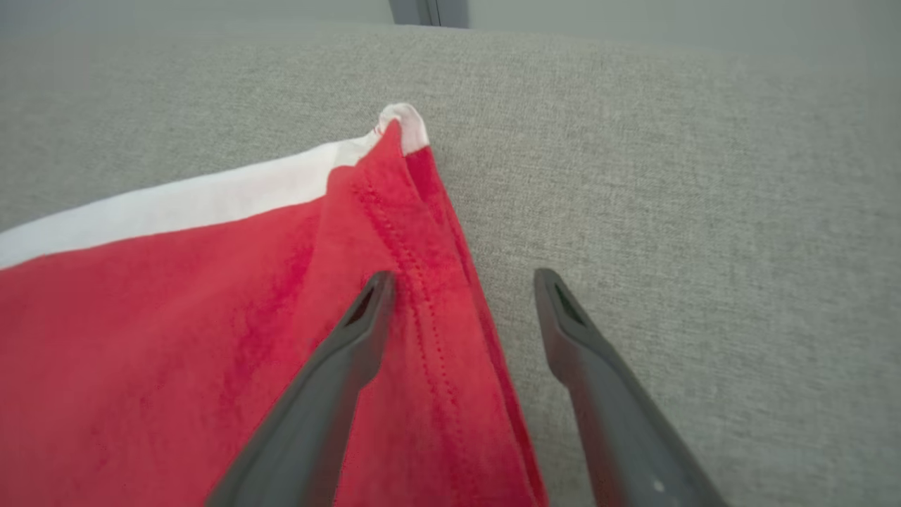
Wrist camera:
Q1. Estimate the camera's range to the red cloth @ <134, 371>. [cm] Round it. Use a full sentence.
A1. The camera's distance to the red cloth @ <134, 371> comes out to 10 centimeters.

